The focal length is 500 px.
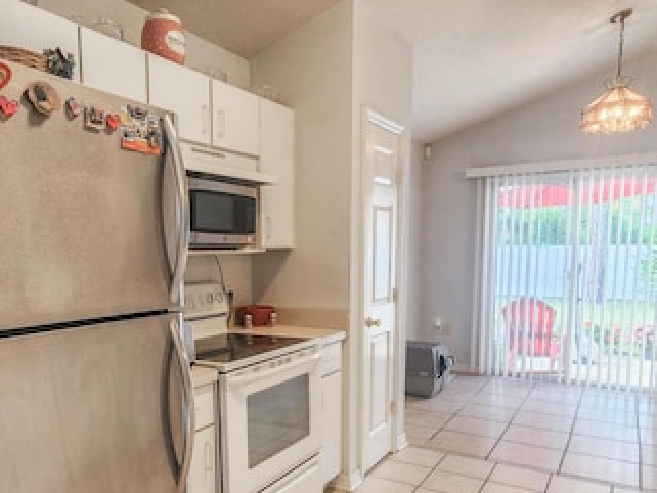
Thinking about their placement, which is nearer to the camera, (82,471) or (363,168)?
(82,471)

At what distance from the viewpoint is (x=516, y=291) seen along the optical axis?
538cm

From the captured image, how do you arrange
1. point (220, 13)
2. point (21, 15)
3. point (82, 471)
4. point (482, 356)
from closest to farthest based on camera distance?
1. point (82, 471)
2. point (21, 15)
3. point (220, 13)
4. point (482, 356)

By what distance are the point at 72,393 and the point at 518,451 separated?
3.11m

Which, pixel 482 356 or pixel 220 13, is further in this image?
pixel 482 356

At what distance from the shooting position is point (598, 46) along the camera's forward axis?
14.7 feet

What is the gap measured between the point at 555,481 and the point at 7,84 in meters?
3.19

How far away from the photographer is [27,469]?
94 cm

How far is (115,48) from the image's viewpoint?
1.82m

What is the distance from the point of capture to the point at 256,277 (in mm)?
2989

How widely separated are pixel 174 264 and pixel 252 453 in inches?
36.8

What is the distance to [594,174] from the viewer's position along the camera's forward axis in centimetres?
511

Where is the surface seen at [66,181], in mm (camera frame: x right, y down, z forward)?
(-587, -140, 1079)

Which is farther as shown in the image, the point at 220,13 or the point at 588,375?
the point at 588,375

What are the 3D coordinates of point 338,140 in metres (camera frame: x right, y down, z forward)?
(0.02, -0.52, 2.73)

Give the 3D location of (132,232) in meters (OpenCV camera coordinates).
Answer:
(-0.50, -0.03, 1.23)

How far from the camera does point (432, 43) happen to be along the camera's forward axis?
3.46 meters

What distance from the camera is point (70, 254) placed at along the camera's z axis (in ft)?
3.52

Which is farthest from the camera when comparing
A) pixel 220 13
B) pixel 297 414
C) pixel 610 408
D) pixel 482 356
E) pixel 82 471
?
pixel 482 356

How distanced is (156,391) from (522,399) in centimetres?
408

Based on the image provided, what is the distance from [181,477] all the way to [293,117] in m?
2.06

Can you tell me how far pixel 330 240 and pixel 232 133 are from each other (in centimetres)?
75

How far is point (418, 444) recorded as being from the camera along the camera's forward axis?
3.40m
